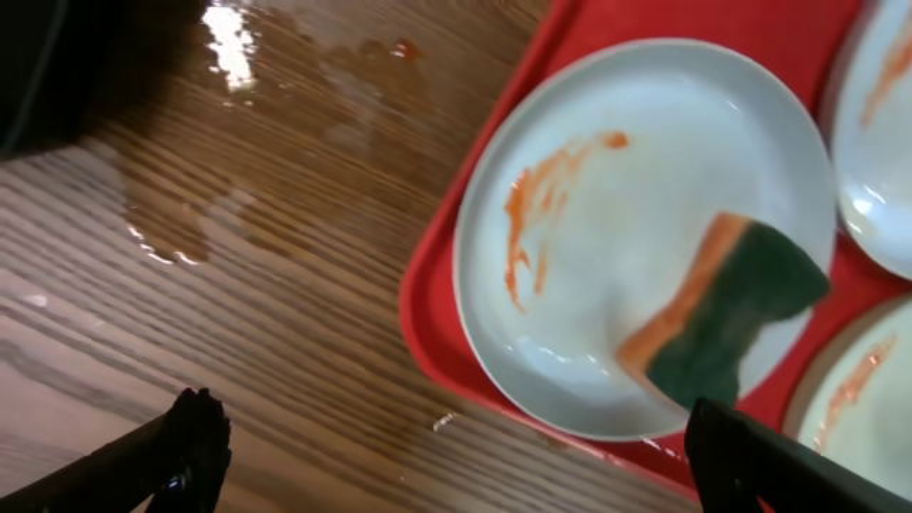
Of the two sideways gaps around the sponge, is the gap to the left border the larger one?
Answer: yes
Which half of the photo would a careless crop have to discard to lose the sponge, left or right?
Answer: right
